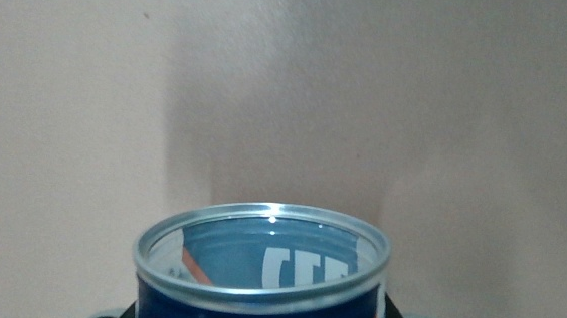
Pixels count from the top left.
The can sits 88 mm from the gripper's fingertips.
